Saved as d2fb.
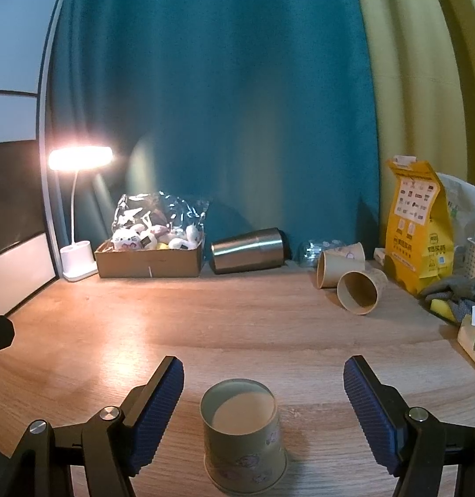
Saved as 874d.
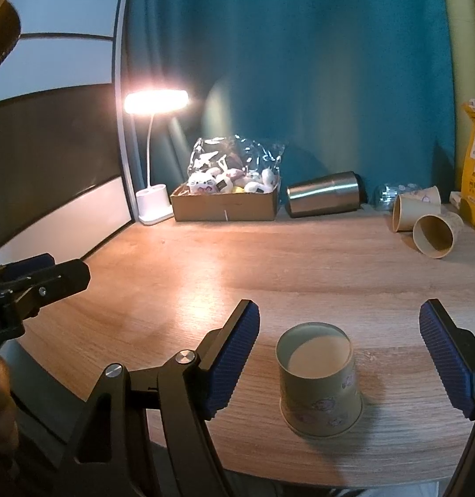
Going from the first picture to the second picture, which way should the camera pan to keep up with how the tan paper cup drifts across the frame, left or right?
right
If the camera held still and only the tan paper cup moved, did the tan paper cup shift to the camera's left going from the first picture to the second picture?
no
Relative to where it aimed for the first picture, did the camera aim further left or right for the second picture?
left
